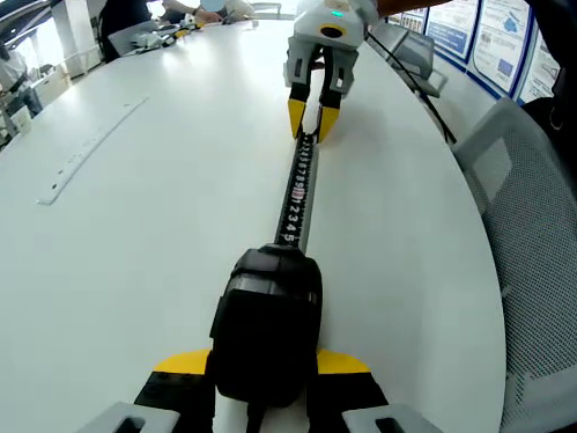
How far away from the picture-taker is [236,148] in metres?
0.292

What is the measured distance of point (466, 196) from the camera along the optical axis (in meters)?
0.283

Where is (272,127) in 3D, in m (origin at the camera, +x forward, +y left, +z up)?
(0.329, 0.021, 0.125)

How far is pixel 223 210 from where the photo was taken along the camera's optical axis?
231 mm

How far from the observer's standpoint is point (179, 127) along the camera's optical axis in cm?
32.5

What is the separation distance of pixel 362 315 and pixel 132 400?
0.196 m

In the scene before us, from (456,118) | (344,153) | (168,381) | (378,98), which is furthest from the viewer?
(456,118)

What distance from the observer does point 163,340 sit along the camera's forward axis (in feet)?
0.493

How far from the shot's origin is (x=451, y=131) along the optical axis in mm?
2173

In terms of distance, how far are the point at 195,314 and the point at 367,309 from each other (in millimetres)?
137

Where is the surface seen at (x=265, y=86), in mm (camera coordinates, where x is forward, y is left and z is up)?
(433, 41, 258)

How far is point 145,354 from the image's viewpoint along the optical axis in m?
0.141

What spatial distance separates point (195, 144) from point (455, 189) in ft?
1.188

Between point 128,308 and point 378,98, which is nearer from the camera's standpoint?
point 128,308

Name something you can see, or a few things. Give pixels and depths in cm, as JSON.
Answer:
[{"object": "distant bench", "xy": [178, 58], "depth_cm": 60.9}, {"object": "case", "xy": [268, 322], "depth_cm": 8.2}]

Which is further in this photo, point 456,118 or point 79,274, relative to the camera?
point 456,118

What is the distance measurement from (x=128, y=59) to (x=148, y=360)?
1.136 meters

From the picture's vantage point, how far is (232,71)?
494 millimetres
